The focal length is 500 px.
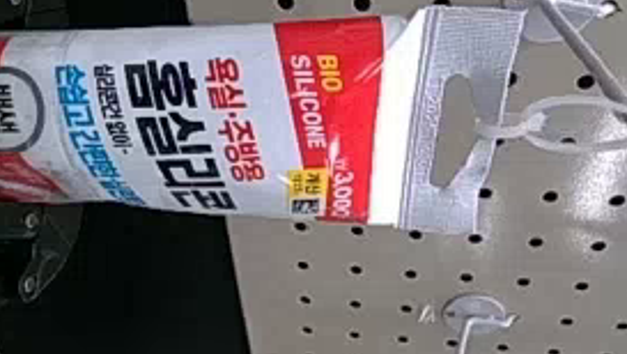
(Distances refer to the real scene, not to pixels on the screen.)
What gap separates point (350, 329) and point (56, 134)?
0.800 ft

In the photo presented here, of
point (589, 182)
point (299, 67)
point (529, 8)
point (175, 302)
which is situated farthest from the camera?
point (175, 302)

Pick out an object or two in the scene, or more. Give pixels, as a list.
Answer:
- clear plastic ring (543, 120)

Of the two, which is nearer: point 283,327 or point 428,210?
point 428,210

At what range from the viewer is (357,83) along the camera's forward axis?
0.089 metres

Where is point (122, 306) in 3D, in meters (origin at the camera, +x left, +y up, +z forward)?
(0.133, -0.090, 0.352)

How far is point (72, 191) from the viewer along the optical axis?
104 mm

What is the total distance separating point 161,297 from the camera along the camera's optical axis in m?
0.337

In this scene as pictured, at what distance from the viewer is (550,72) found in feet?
0.618

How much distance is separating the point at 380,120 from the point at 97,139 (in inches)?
2.06

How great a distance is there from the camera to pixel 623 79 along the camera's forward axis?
186 mm

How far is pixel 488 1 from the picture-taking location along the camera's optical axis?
0.175 metres

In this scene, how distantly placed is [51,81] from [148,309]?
0.947 feet

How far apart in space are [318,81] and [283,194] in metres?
0.022

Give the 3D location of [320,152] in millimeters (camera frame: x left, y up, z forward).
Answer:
(-1, 4, 90)

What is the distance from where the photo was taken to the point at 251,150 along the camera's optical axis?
0.091m

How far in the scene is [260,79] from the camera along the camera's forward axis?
0.089 meters
